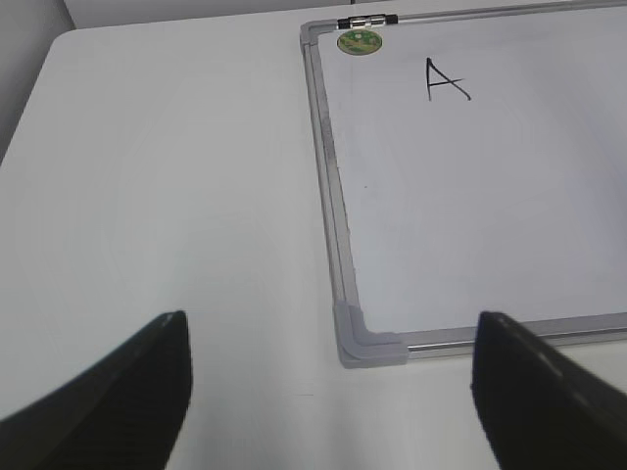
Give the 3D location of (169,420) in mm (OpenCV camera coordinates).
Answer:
(-32, 44, 107)

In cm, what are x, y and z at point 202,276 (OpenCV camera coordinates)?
(-9.2, 4.7, 39.7)

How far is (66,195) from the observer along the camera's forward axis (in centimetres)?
45.8

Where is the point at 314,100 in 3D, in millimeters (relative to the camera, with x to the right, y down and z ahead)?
(2, -130, 529)

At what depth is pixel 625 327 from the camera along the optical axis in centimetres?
35.2

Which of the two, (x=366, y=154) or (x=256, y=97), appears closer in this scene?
(x=366, y=154)

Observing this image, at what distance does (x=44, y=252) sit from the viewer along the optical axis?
1.369ft

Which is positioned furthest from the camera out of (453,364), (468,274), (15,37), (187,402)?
(15,37)

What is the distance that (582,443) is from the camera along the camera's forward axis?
73mm

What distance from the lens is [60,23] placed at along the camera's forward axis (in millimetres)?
689

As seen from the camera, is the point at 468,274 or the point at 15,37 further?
the point at 15,37

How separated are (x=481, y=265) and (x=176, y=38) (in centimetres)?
47.0

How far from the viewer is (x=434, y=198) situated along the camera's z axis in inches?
17.16

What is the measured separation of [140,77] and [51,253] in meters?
0.249

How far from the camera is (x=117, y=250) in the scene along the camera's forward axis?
416 mm

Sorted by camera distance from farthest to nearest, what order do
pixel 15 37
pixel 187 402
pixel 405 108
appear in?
pixel 15 37, pixel 405 108, pixel 187 402

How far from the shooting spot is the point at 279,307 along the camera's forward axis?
377 millimetres

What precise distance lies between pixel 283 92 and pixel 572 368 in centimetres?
49.4

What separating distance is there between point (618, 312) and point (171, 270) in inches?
13.68

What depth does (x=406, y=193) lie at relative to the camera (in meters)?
0.441

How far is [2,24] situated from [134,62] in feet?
0.516

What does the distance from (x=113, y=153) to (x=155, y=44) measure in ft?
0.643

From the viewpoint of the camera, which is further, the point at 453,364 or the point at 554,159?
the point at 554,159
